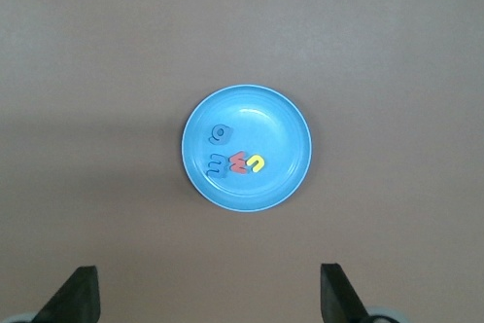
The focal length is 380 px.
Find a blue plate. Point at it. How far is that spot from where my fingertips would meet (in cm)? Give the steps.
Where the fingertips would meet: at (210, 270), depth ≈ 16.4 cm
Blue plate: at (247, 136), depth ≈ 58.6 cm
Ahead = object depth - fingertip depth = 58.6 - 16.4 = 42.2 cm
Right of the fingertips ≈ 2.9 cm
Down from the fingertips ≈ -5.4 cm
Distance = √(ahead² + right² + down²) = √(42.2² + 2.9² + (-5.4)²) = 42.6 cm
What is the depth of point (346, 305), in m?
0.116
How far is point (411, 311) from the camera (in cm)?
62.7
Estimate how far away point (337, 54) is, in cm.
56.8
